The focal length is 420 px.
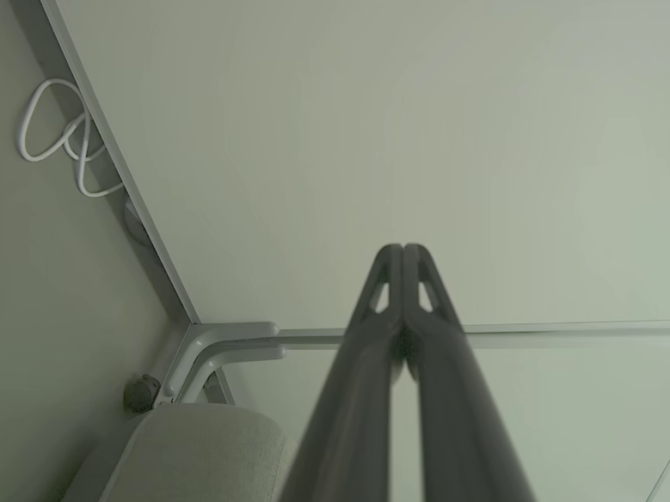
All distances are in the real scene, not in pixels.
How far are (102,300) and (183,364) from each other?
0.208 metres

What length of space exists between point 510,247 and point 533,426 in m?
0.591

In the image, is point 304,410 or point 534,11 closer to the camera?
point 534,11

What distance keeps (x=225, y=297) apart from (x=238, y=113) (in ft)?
1.321

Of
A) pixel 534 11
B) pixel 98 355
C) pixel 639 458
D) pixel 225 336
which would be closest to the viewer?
pixel 534 11

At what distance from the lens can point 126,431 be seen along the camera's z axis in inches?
27.92

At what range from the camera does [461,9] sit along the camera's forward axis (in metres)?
0.504

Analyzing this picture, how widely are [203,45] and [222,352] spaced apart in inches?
25.60

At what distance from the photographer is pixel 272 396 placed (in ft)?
3.667

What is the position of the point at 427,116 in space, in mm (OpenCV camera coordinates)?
(136, -200, 600)

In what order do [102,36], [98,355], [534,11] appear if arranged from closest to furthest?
1. [534,11]
2. [102,36]
3. [98,355]

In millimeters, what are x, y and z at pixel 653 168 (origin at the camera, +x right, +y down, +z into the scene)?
(506, -132, 584)

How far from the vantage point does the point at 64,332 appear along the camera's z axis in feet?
2.371

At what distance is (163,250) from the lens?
0.844 m

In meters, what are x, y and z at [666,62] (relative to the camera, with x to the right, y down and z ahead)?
(0.454, -0.261, 0.487)

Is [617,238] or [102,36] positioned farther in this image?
[617,238]

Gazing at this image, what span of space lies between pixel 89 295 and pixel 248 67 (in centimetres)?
46.7

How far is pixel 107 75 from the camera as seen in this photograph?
2.102ft

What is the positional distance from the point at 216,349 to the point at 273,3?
72.9 cm

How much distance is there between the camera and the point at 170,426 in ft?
2.273

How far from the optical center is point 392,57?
1.826 feet

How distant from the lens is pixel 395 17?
524 millimetres

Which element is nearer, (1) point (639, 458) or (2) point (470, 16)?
(2) point (470, 16)
